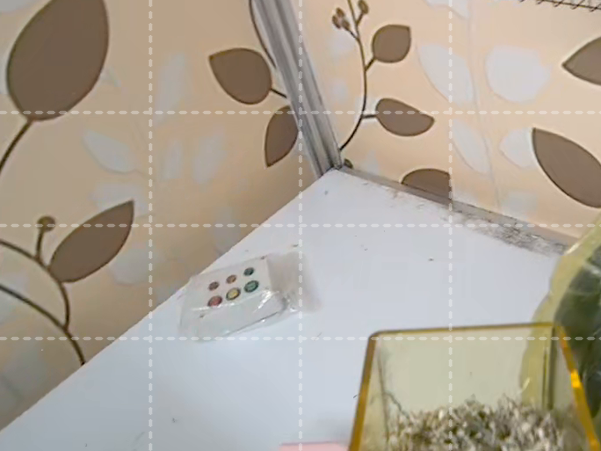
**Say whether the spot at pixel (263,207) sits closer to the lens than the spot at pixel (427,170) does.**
nope

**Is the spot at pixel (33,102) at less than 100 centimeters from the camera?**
yep

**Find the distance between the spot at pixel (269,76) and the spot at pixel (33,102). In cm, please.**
29.3

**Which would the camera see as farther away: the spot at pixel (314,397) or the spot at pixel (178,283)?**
spot at pixel (178,283)

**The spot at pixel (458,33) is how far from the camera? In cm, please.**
63.6

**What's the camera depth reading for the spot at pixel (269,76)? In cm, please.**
89.8

